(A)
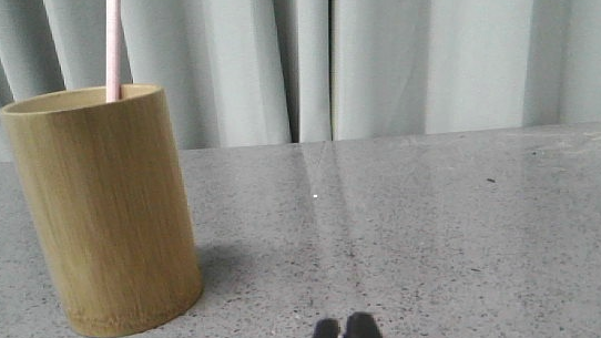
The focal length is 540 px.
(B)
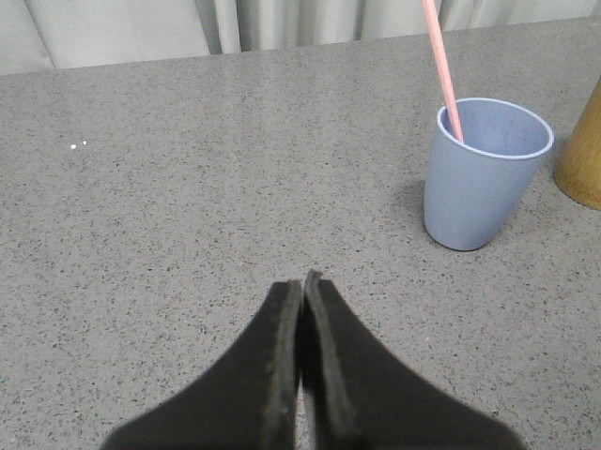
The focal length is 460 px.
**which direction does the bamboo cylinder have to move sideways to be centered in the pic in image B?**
Left

